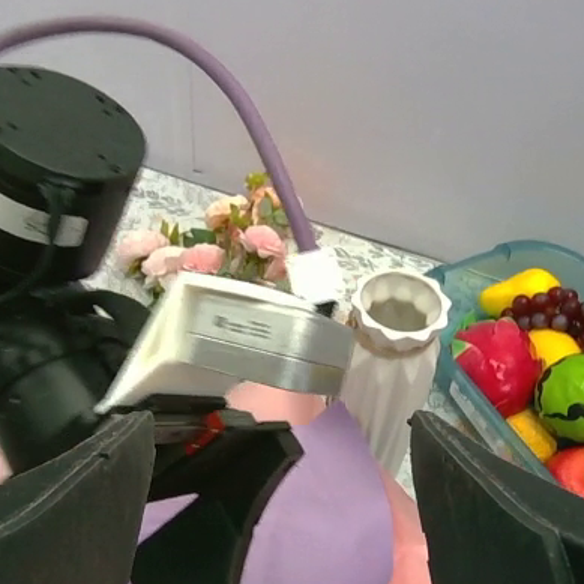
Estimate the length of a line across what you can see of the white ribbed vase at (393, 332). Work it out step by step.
Real span ≈ 14.1 cm
Edges: (367, 438), (408, 273)
Apparent span = √((408 − 367)² + (438 − 273)²) = 170 px
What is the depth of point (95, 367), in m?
0.217
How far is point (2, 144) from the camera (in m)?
0.169
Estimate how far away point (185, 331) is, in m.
0.174
